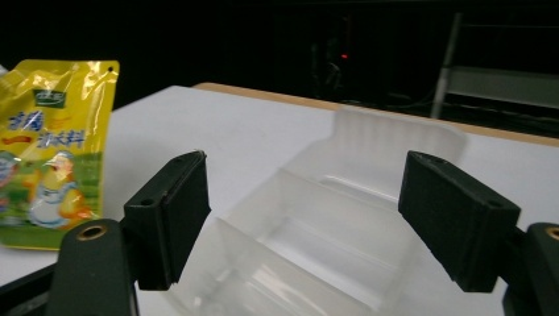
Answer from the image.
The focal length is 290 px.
- camera range to the container at pixel (317, 237): 27 cm.
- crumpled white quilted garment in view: No.
